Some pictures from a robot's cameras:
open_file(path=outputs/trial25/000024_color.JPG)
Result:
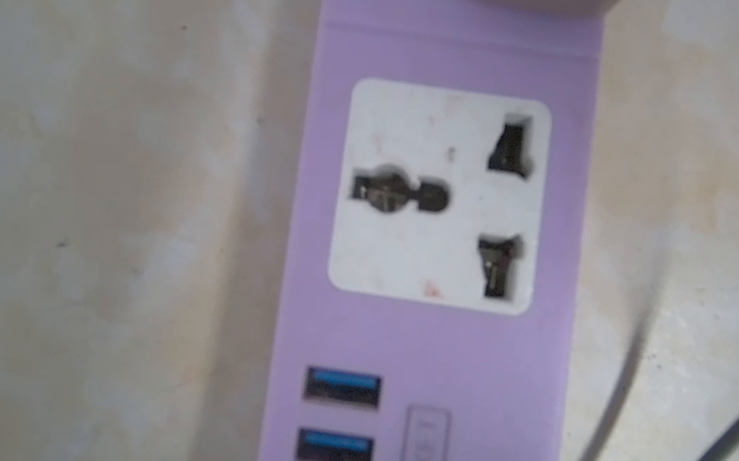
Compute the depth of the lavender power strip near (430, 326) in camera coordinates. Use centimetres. Looks like 6.8 centimetres.
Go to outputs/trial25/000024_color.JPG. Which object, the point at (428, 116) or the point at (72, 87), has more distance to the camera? That would be the point at (72, 87).
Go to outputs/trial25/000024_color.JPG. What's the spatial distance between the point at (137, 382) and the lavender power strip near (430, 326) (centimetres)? 6.6 centimetres or so.
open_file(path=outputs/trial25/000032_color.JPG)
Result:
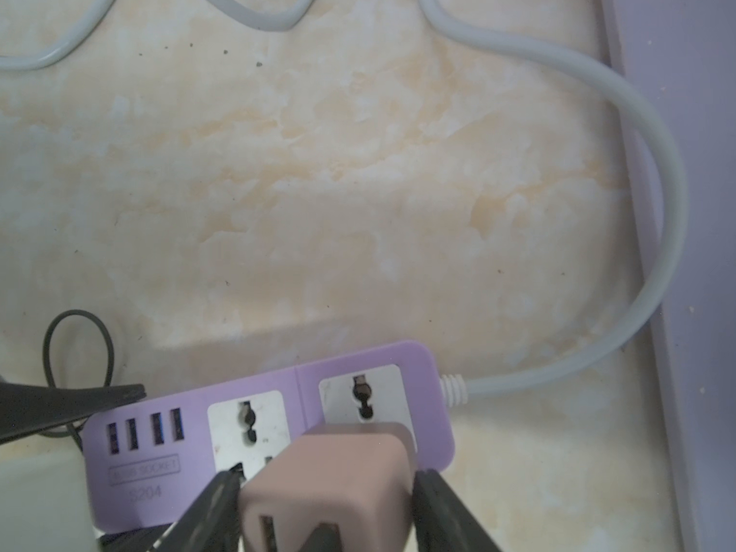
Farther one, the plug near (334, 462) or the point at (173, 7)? The point at (173, 7) is further.
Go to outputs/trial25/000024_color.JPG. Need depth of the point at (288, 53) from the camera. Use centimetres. Maybe 10.1 centimetres.
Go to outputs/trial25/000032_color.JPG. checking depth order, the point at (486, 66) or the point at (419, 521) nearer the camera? the point at (419, 521)
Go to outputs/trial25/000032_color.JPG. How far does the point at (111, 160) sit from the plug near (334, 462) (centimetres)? Somewhere around 19.9 centimetres.
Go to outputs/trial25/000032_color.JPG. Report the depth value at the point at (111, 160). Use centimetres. Estimated at 17.3 centimetres.
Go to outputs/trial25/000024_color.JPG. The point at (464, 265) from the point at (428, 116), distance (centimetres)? About 2.1 centimetres, straight-line.
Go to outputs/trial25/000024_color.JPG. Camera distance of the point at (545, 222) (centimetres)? Estimated at 6.8 centimetres.
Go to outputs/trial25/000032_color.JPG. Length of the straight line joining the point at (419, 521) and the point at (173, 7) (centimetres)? My estimate is 26.5 centimetres.
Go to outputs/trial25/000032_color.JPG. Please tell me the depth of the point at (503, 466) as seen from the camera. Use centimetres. Depth: 15.2 centimetres.
